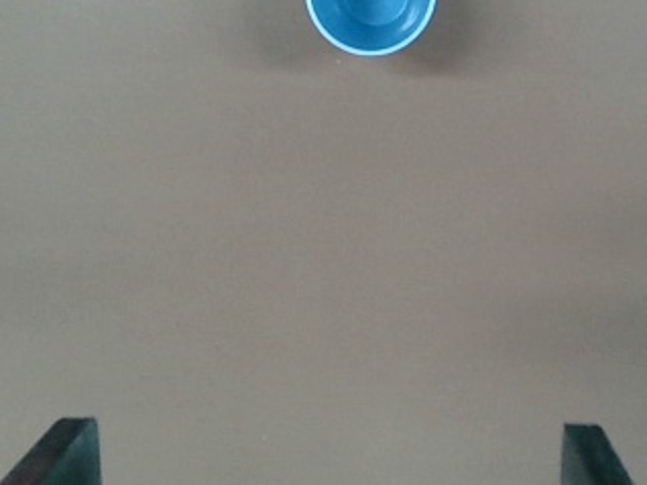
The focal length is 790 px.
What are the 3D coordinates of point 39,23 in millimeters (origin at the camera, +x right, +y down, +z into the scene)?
(-212, -164, 592)

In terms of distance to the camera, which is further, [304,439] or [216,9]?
[304,439]

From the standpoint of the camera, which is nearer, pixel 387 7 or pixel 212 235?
pixel 387 7

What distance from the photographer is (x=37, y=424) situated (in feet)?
2.281

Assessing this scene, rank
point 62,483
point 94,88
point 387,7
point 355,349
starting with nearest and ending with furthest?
point 62,483, point 387,7, point 94,88, point 355,349

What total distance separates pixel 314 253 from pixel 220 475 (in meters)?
0.212

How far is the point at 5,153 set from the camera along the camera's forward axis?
0.626m

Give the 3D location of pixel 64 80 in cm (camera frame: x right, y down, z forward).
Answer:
(-19.6, -12.3, 60.3)

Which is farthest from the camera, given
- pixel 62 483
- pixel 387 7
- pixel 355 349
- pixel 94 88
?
pixel 355 349

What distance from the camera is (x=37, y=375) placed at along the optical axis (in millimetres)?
681

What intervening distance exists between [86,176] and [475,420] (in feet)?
1.200

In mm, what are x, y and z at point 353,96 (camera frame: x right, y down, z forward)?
(22, -109, 584)

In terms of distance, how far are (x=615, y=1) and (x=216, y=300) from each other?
38.2 cm

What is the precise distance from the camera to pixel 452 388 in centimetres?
64.6

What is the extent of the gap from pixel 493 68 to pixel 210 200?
0.239 metres

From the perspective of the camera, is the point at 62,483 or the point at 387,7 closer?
the point at 62,483

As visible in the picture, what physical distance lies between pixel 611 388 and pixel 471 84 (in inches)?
10.66

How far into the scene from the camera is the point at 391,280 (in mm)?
624

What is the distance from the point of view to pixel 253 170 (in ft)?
1.997

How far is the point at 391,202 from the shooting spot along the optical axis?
0.605 meters

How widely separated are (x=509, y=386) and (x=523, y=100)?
0.231 metres

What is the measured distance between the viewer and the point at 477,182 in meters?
0.593

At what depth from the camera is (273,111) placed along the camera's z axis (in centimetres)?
59.3
